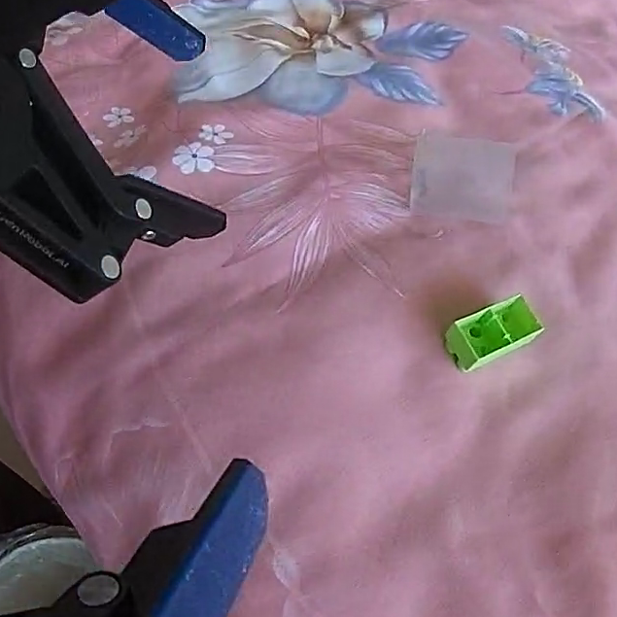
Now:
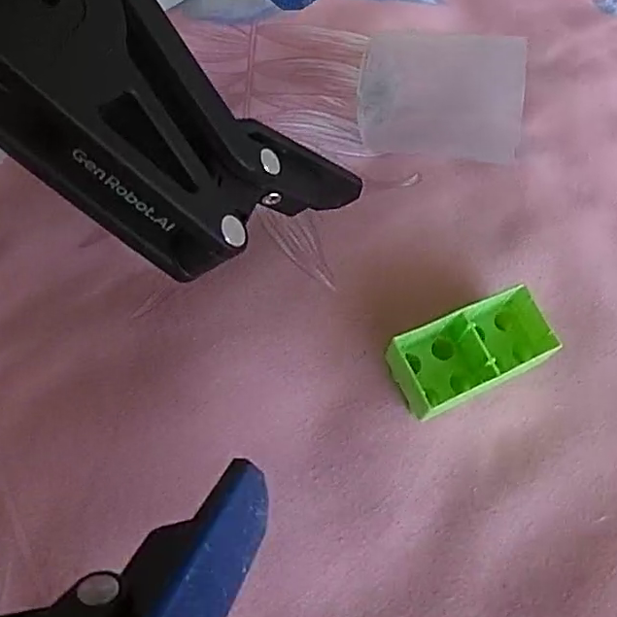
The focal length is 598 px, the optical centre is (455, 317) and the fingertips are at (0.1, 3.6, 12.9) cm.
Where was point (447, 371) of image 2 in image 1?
[480, 343]
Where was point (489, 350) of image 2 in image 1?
[505, 329]
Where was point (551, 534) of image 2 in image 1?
[545, 436]
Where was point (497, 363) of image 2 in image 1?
[510, 337]
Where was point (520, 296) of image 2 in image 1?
[519, 301]
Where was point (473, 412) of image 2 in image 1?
[495, 367]
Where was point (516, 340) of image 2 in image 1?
[518, 325]
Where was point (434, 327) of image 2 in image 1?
[474, 317]
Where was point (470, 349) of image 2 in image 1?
[493, 330]
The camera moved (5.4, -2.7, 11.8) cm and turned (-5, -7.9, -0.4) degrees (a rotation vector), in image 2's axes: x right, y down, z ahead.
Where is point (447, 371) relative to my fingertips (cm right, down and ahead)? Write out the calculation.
Same point in image 1: (480, 343)
Lens distortion: small
With the camera's turn undone = (480, 343) rotated by (5, 7.9, 0.4) degrees = (564, 291)
Parallax in x = 564 - 447 = 117 px
Pixels from centre = 564 - 455 = 109 px
Depth = (focal length * move right - pixels from centre * move ahead) / parallax = (598 * 5.4 - 109 * 11.8) / 117 = (3229.2 - 1286.2) / 117 = 1943 / 117 = 16.6 cm
Right of the camera = (x - centre x) * depth / focal length = (447 - 455) * 16.6 / 598 = -0.2 cm
Down from the camera = (y - centre y) * depth / focal length = (371 - 317) * 16.6 / 598 = 1.5 cm
Offset = (right, down, depth) - fingertips = (-0.2, 1.5, 16.6) - (0.1, 3.6, 12.9) = (-0.3, -2.1, 3.7) cm
Between the fingers? no
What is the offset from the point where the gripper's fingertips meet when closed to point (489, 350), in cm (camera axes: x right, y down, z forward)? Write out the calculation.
Same point in image 1: (505, 329)
Lens distortion: small
With the camera's turn undone = (505, 329) rotated by (5, 7.9, 0.4) degrees = (590, 277)
Parallax in x = 590 - 489 = 101 px
Pixels from centre = 590 - 455 = 135 px
Depth = (focal length * move right - pixels from centre * move ahead) / parallax = (598 * 5.4 - 135 * 11.8) / 101 = (3229.2 - 1593) / 101 = 1636.2 / 101 = 16.2 cm
Right of the camera = (x - centre x) * depth / focal length = (489 - 455) * 16.2 / 598 = 0.9 cm
Down from the camera = (y - centre y) * depth / focal length = (350 - 317) * 16.2 / 598 = 0.9 cm
Offset = (right, down, depth) - fingertips = (0.9, 0.9, 16.2) - (0.1, 3.6, 12.9) = (0.8, -2.7, 3.3) cm
Between the fingers? no
